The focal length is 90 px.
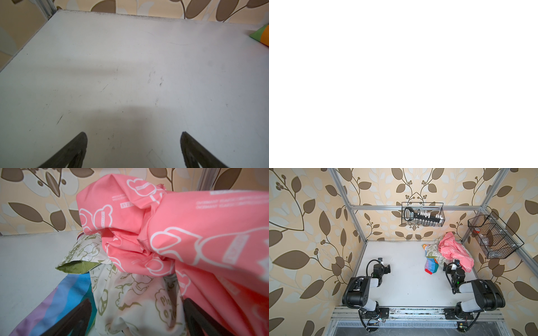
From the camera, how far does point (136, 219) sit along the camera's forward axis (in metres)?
0.111

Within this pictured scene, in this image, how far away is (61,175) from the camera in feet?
1.127

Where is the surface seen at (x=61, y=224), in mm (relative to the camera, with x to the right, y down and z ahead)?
(-350, -111, 437)

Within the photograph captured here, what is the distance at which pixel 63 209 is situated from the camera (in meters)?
0.406

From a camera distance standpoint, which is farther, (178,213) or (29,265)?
(29,265)

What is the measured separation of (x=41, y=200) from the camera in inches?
14.74

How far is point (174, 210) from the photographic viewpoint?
72 mm

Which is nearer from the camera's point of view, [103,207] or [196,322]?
[196,322]

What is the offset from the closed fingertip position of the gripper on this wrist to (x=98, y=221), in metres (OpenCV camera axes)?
(-0.046, -0.084, 0.022)

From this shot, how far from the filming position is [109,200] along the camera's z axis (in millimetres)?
111

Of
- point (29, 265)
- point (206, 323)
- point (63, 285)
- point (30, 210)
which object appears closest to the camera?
point (206, 323)

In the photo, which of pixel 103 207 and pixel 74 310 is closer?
pixel 74 310

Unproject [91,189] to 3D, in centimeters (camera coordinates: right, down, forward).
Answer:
(-5.2, -6.6, 11.0)

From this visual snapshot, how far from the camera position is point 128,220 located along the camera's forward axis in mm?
112

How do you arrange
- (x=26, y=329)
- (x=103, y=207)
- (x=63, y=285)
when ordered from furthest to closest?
(x=63, y=285)
(x=26, y=329)
(x=103, y=207)

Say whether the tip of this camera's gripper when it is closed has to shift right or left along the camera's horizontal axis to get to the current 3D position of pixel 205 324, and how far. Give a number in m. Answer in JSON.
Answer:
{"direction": "right", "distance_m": 0.045}

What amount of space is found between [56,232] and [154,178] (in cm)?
47.9

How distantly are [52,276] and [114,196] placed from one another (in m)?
0.273

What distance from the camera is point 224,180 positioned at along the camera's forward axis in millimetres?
310

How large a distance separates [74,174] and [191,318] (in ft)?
1.627

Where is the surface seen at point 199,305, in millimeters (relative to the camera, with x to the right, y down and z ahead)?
(54, 45, 80)

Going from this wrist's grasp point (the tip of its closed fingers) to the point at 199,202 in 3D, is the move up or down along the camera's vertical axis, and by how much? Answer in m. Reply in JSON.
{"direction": "up", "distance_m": 0.081}

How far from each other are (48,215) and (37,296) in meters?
0.350

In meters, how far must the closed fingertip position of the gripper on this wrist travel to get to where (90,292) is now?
0.155

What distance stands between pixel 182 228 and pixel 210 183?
432mm

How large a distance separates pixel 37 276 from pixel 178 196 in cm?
36.3

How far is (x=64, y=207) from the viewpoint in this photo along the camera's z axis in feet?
1.320
